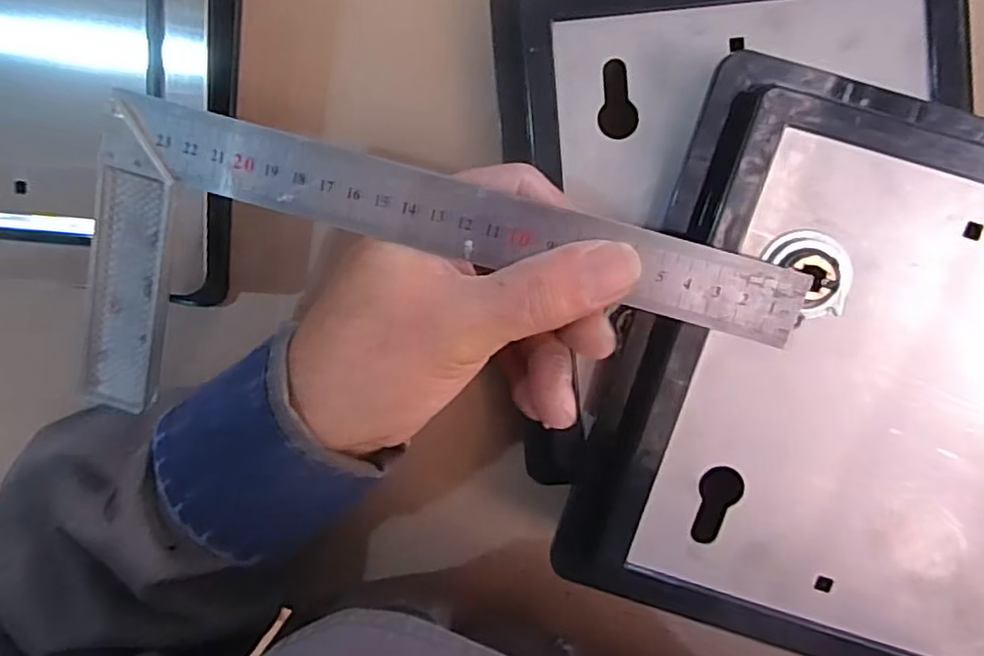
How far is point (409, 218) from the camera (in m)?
0.23
